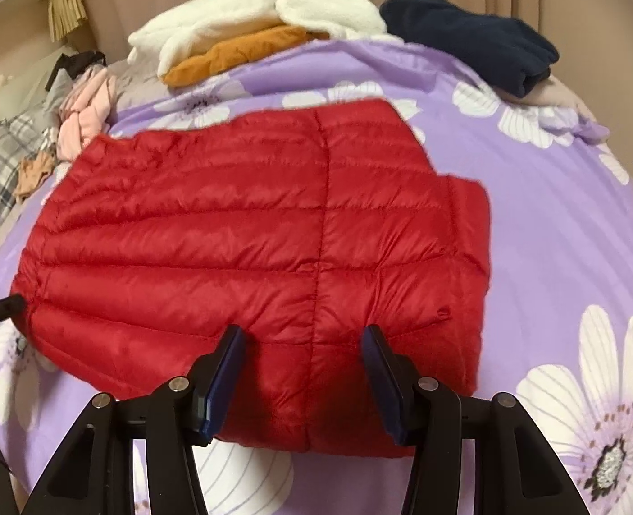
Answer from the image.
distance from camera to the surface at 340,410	10.2 cm.
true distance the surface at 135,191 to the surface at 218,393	15.8 cm.
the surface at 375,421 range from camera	9.8 cm.
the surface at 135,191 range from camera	16.1 cm.
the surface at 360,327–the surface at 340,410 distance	3.7 cm.
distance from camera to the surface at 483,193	16.3 cm.
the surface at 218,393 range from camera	7.2 cm.
